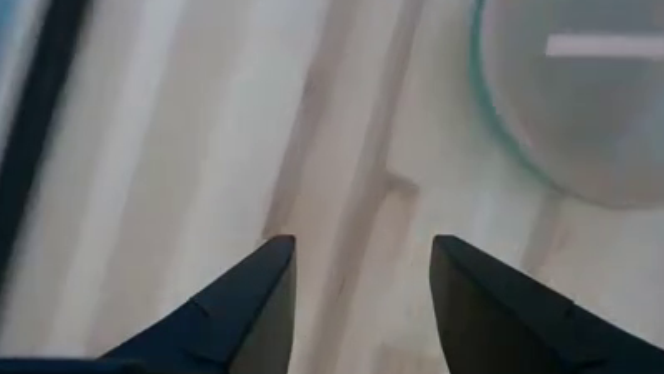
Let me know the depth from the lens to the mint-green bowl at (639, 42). about 13.2in
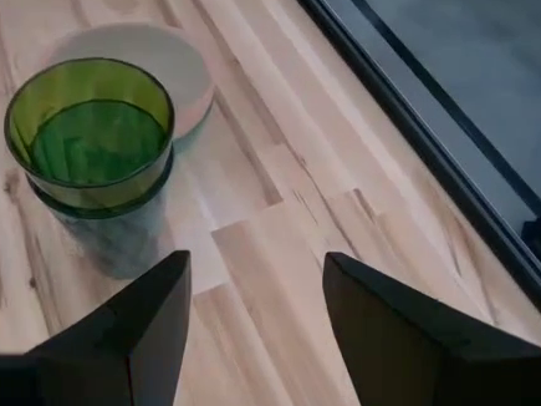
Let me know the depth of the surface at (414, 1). about 87.4in
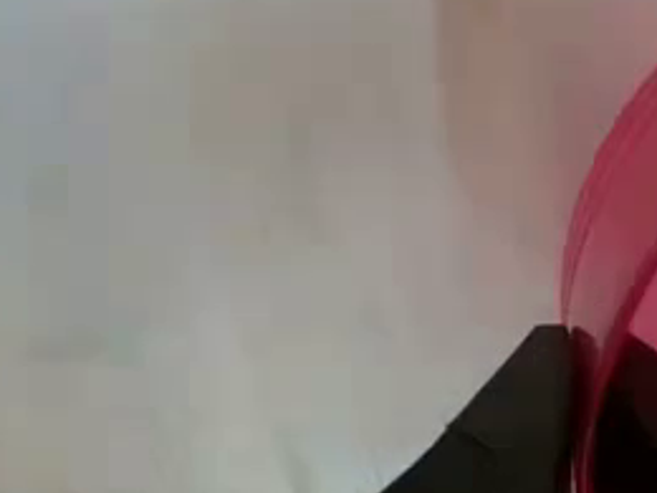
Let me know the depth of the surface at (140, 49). about 6.4in
